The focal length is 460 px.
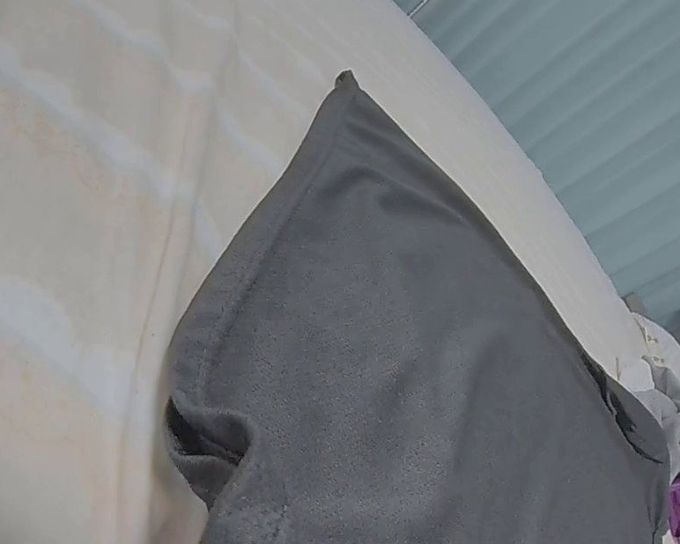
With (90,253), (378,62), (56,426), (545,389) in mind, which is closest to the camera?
(56,426)

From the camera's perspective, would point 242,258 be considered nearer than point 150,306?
No

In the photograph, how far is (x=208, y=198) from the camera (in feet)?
0.584

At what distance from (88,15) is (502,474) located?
30.8 cm

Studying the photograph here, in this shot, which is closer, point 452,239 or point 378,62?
point 452,239

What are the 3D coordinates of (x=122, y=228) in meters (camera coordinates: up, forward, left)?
(0.016, 0.139, 0.068)

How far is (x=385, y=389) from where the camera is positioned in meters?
0.183

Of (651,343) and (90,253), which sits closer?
(90,253)

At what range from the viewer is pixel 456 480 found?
0.604 feet

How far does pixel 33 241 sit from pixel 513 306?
13.62 inches

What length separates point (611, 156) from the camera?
1551 mm

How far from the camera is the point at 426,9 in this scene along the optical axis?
57.42 inches

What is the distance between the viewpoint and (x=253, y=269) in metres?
0.168

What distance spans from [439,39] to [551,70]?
374 mm

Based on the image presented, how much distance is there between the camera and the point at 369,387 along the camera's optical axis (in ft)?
0.581

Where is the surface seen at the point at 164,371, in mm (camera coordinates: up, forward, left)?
(-27, 120, 49)

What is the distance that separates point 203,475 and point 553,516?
23.8 cm

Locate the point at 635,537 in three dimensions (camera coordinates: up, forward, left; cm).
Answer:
(-23.4, 35.9, -30.1)

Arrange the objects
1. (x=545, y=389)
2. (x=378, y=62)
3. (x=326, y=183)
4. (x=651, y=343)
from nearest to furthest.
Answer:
(x=326, y=183), (x=545, y=389), (x=378, y=62), (x=651, y=343)

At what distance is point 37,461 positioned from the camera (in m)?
0.082

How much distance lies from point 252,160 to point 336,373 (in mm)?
110

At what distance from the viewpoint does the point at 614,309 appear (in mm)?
1060

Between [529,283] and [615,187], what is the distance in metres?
1.447
